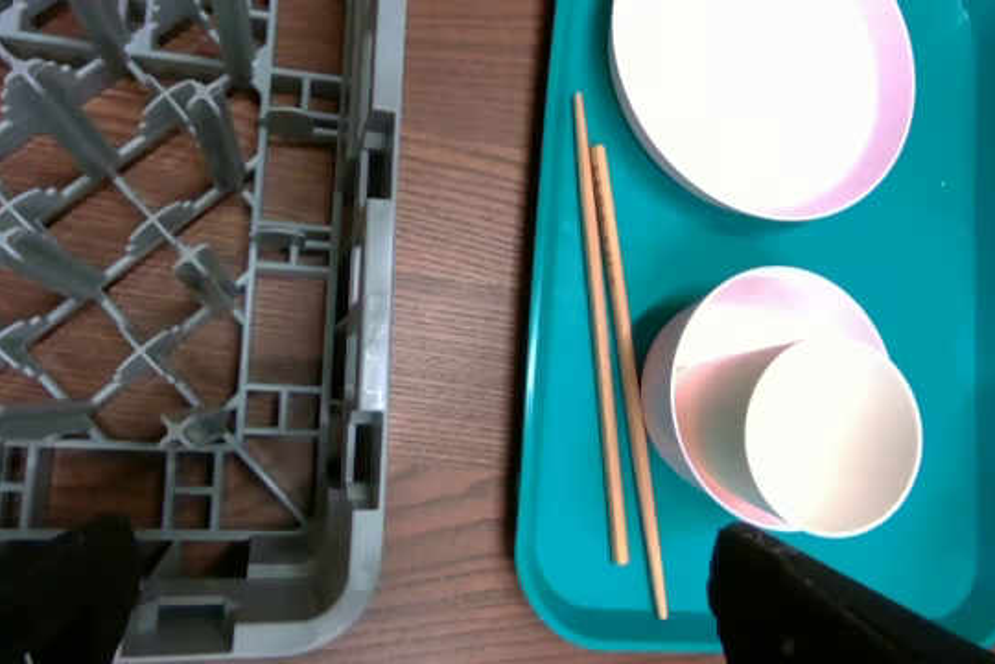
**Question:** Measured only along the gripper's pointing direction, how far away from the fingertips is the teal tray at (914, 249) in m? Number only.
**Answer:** 0.270

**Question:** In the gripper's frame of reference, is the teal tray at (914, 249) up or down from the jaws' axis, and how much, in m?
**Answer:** down: 0.038

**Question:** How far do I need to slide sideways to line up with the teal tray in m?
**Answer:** right: 0.292

